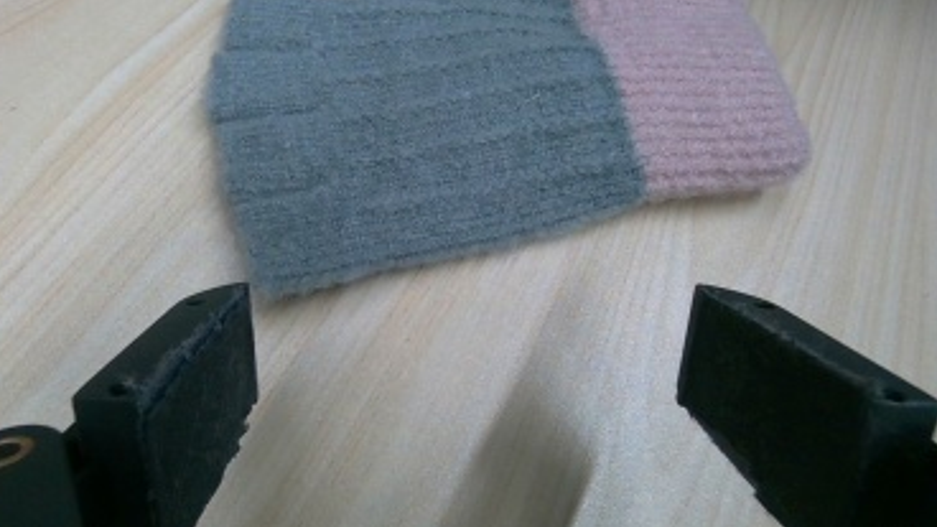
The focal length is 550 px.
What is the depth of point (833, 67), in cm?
18.6
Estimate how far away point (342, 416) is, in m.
0.11
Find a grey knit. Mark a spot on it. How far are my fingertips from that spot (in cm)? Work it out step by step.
Where the fingertips would meet: pixel (467, 317), depth ≈ 11.4 cm
Grey knit: pixel (426, 143), depth ≈ 13.6 cm
Ahead = object depth − fingertip depth = 13.6 − 11.4 = 2.2 cm
Right of the fingertips ≈ -0.8 cm
Down from the fingertips ≈ -4.1 cm
Distance = √(ahead² + right² + down²) = √(2.2² + (-0.8)² + (-4.1)²) = 4.7 cm
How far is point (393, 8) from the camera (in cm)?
15.3
